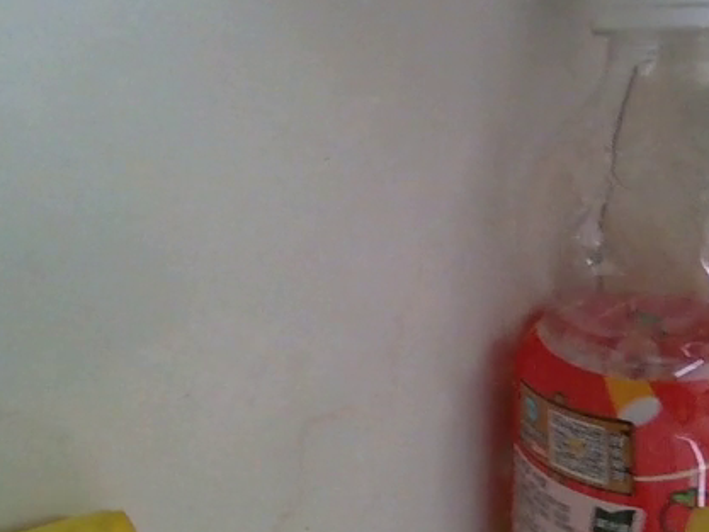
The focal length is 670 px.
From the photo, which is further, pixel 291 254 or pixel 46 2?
pixel 291 254

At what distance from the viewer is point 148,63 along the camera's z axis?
3.53 inches

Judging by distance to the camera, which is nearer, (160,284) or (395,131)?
(160,284)

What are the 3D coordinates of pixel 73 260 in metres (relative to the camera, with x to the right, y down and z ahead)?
(-0.036, -0.001, 0.088)

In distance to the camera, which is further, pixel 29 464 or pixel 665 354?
pixel 665 354

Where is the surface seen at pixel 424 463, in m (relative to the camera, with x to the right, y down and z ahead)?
(0.016, 0.046, 0.153)

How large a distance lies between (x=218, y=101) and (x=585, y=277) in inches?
3.84

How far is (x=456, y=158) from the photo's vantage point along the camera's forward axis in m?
0.137

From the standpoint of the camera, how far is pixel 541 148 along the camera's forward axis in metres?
0.158

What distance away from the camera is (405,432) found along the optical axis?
0.146 meters

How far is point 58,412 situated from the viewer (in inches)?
3.58

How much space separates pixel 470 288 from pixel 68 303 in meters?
0.088

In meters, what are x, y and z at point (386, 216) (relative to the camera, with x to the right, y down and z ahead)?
(0.006, -0.009, 0.126)

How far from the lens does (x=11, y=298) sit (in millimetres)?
84

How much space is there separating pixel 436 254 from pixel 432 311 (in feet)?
0.042

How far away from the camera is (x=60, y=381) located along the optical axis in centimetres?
9.0

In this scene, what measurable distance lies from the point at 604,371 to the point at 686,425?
1.9 cm

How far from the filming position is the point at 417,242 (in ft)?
0.440

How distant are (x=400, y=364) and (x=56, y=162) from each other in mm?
79

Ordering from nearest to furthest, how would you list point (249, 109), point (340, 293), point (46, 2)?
point (46, 2) → point (249, 109) → point (340, 293)

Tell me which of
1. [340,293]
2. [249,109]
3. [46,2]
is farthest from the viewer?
[340,293]

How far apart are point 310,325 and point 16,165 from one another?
5.4 centimetres

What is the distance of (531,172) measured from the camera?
157mm
